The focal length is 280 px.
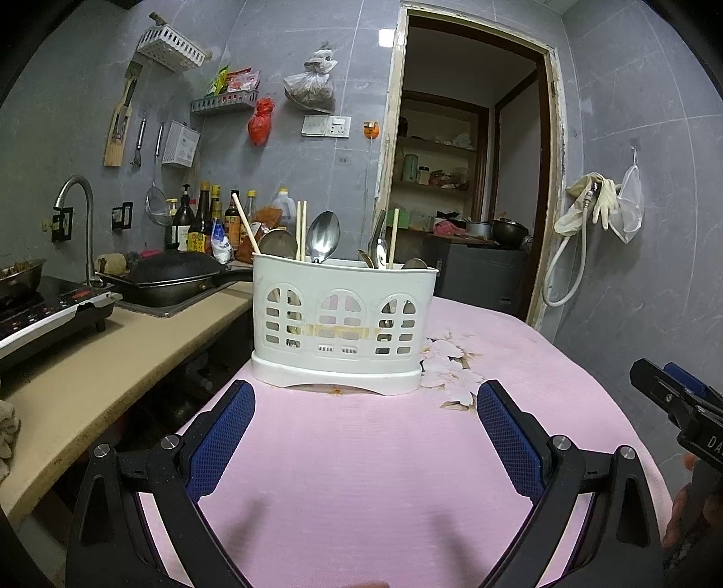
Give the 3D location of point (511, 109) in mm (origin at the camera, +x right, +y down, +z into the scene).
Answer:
(1071, -1411, 1410)

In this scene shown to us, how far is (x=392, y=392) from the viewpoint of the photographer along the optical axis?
275 mm

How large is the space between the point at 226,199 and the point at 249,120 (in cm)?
32.9

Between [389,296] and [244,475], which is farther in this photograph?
[389,296]

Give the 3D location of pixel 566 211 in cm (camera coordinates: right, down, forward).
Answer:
(83.4, -38.7, 86.5)

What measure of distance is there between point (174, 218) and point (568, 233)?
1.397 meters

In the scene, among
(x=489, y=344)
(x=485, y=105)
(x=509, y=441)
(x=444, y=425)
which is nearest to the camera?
(x=509, y=441)

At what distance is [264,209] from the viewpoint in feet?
2.824

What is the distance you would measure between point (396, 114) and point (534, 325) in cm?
100.6

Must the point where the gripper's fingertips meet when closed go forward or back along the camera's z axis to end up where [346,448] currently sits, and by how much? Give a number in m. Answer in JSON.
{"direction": "forward", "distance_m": 0.064}

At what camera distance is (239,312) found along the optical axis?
1.517ft

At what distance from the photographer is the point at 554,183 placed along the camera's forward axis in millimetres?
869

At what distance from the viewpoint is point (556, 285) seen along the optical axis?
0.954 meters

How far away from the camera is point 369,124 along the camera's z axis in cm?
82.0

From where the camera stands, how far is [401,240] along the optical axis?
2205 mm

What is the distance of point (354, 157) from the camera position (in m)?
0.873

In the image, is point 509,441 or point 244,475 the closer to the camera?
point 509,441

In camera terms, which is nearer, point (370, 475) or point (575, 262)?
point (370, 475)

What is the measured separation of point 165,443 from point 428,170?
7.834 ft

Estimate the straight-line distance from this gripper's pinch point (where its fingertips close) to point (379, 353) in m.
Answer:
0.134

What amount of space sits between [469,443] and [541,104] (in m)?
1.424

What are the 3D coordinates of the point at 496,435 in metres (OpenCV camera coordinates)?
(0.049, 0.048, 0.085)

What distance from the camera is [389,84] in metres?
0.782

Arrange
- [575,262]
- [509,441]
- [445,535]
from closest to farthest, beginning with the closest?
[509,441] → [445,535] → [575,262]

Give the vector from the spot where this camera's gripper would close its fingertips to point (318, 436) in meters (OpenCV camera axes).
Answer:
(-0.035, 0.071, 0.074)

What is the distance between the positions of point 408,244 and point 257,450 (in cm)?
216.5

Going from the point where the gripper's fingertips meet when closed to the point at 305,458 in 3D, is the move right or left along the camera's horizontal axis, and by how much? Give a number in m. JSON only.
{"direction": "left", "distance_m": 0.042}
